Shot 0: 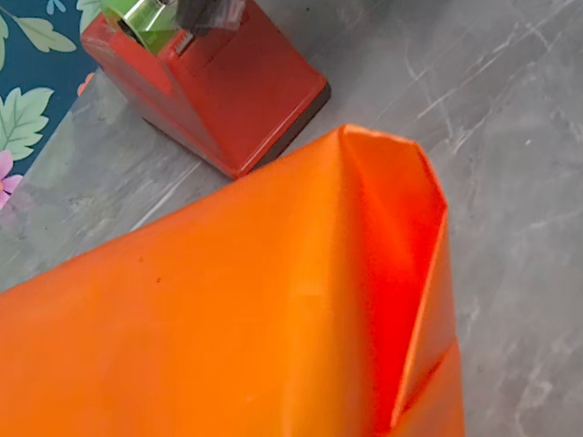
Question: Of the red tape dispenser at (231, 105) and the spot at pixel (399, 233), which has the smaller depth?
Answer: spot at pixel (399, 233)

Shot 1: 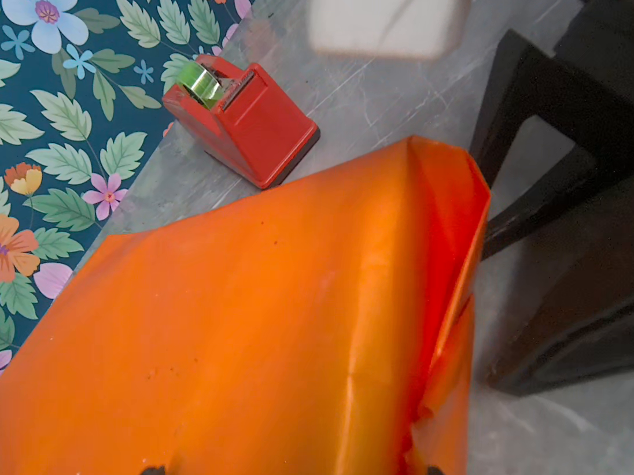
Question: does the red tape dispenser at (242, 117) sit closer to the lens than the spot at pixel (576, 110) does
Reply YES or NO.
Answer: NO

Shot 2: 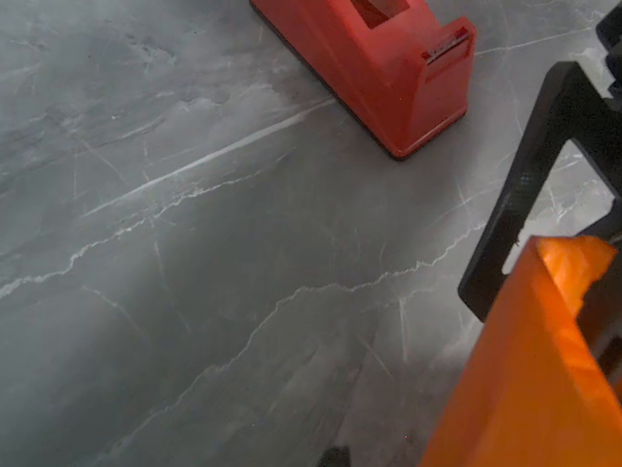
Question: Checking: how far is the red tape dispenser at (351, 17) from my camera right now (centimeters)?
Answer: 25.1

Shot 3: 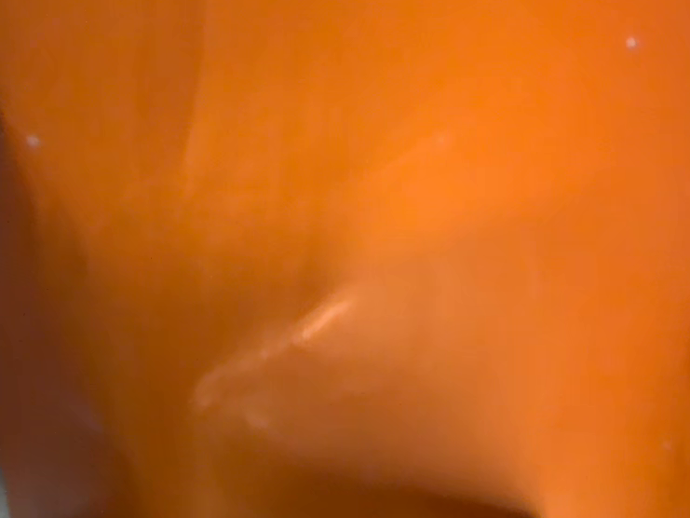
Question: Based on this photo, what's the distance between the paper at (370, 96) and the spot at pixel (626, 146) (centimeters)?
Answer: 4.3

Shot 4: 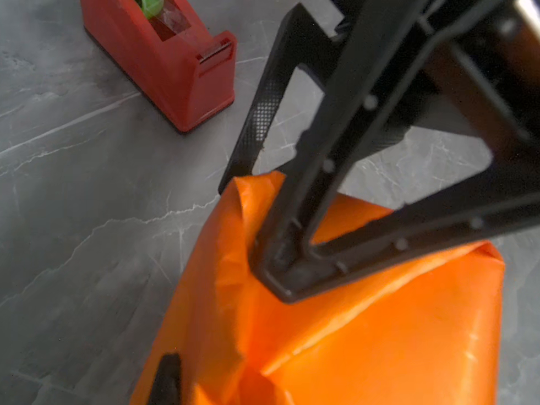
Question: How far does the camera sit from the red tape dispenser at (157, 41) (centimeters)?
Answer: 25.7

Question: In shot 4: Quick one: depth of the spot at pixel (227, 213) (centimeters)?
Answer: 10.3

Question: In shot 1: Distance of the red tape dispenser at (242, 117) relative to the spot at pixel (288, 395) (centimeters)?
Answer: 21.2

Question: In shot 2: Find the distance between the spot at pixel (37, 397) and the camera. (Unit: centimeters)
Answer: 24.3

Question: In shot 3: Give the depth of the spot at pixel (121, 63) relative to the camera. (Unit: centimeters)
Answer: 5.8

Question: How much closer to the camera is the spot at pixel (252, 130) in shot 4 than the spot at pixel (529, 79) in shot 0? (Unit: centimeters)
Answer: 7.8

